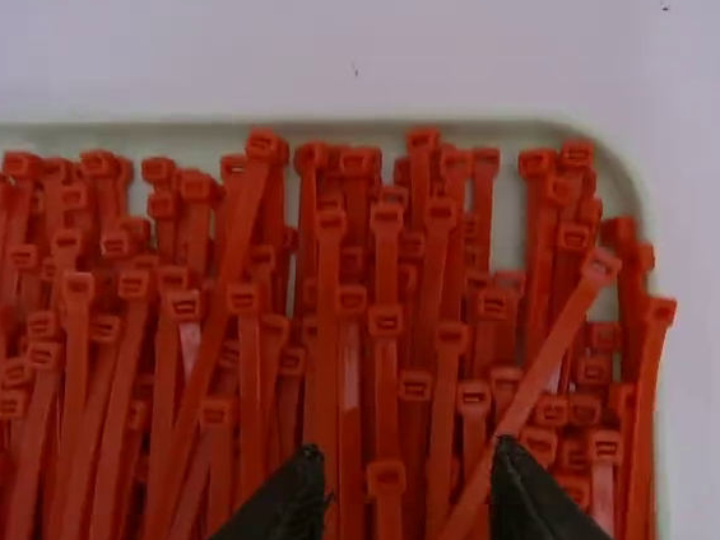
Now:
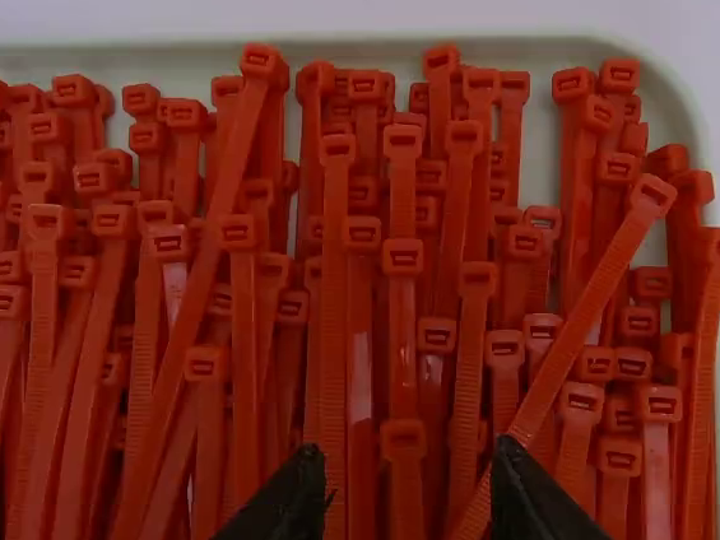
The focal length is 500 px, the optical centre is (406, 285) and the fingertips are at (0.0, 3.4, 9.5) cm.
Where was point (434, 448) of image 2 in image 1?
[413, 485]
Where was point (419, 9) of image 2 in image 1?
[405, 86]
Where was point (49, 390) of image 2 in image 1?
[81, 434]
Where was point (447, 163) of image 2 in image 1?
[426, 236]
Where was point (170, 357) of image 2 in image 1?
[186, 406]
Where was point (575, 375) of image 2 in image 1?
[533, 421]
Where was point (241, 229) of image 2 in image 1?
[248, 298]
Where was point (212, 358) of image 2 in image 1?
[223, 408]
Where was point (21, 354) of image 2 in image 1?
[56, 402]
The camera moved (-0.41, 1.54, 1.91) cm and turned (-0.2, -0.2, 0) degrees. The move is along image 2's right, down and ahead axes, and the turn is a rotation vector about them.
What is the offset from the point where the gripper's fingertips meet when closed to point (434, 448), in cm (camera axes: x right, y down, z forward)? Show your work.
Same point in image 1: (413, 485)
Lens distortion: small
Without the rotation = (413, 485) rotated by (0.2, 0.2, 0) degrees = (415, 483)
Shift in y = 483 - 448 = 35 px
Pixels from centre = 483 - 285 = 198 px
Depth = (focal length * move down - pixels from centre * move ahead) / shift = (500 * 1.54 - 198 * 1.91) / 35 = (770 - 378.18) / 35 = 391.82 / 35 = 11.2 cm
Right of the camera = (x - centre x) * depth / focal length = (434 - 406) * 11.2 / 500 = 0.6 cm
Down from the camera = (y - centre y) * depth / focal length = (448 - 285) * 11.2 / 500 = 3.7 cm
From the fingertips = (right, down, depth) - fingertips = (0.6, 3.7, 11.2) - (0.0, 3.4, 9.5) = (0.6, 0.3, 1.7) cm
Is that point where the fingertips would close? maybe
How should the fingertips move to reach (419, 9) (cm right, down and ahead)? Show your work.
Same point in image 1: (405, 86)
Lens distortion: small
Without the rotation = (405, 86) rotated by (0.2, 0.2, 0) degrees = (407, 84)
Shift in y = 84 - 9 = 75 px
Pixels from centre = 84 - 285 = -201 px
Depth = (focal length * move down - pixels from centre * move ahead) / shift = (500 * 1.54 - (-201) * 1.91) / 75 = (770 - (-383.91)) / 75 = 1153.91 / 75 = 15.4 cm
Right of the camera = (x - centre x) * depth / focal length = (419 - 406) * 15.4 / 500 = 0.4 cm
Down from the camera = (y - centre y) * depth / focal length = (9 - 285) * 15.4 / 500 = -8.5 cm
From the fingertips = (right, down, depth) - fingertips = (0.4, -8.5, 15.4) - (0.0, 3.4, 9.5) = (0.4, -11.9, 5.9) cm
Is that point where the fingertips would close? no
